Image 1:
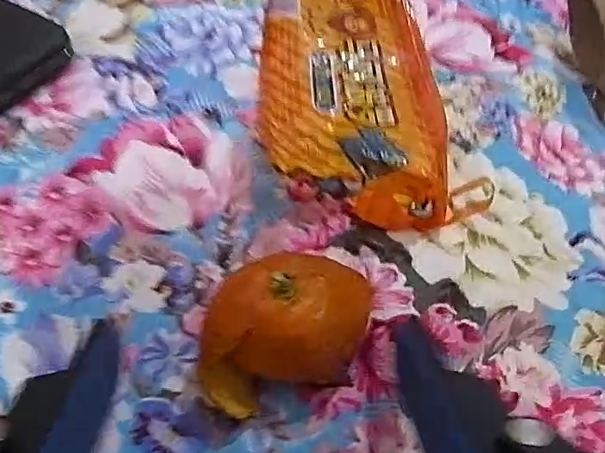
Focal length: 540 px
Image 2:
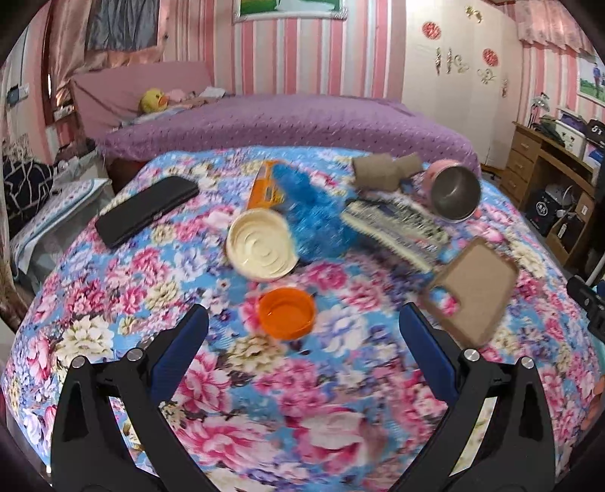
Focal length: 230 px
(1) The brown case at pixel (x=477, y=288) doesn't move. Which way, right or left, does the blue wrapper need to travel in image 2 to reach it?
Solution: right
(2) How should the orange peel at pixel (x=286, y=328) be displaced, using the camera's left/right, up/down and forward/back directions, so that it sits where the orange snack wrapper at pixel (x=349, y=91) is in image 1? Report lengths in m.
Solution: right: 0.028 m, then up: 0.066 m, then forward: 0.077 m
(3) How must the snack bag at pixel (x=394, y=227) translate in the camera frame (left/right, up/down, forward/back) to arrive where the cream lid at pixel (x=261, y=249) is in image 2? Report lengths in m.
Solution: left: 0.110 m, then down: 0.019 m, then forward: 0.008 m
